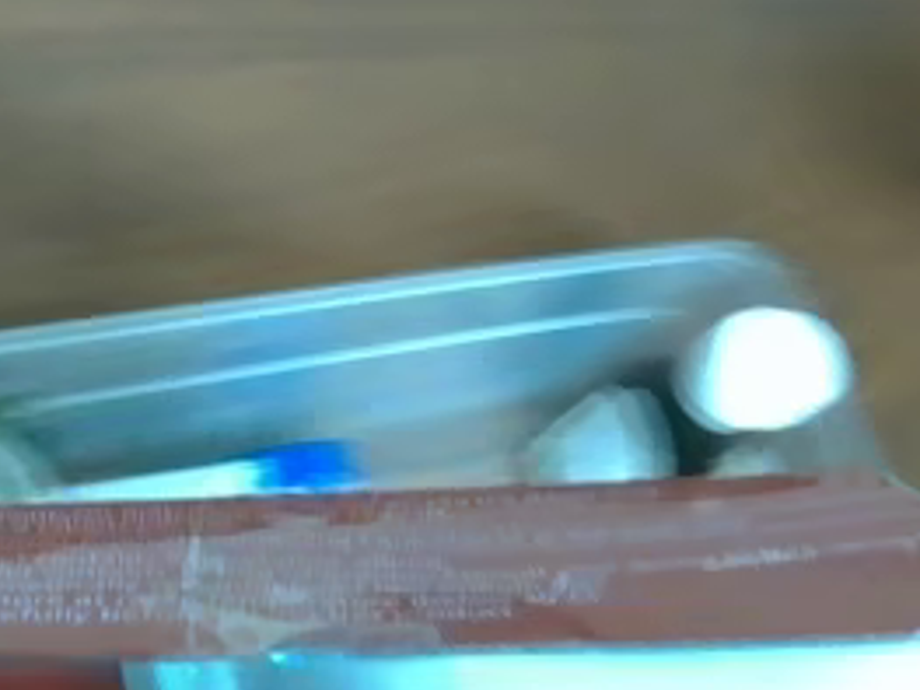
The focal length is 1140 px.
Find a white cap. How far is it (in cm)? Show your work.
Pixel: (760, 373)
Edge pixels: (757, 308), (766, 427)
Apparent size = √((766 - 757)² + (427 - 308)²) = 119 px
True size ≈ 3.3 cm
Distance = focal length × true size / apparent size = 1140 × 3.3 / 119 = 31.6 cm
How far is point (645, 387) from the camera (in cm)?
35.8
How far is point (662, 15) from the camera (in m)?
0.516
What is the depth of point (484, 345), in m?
0.357
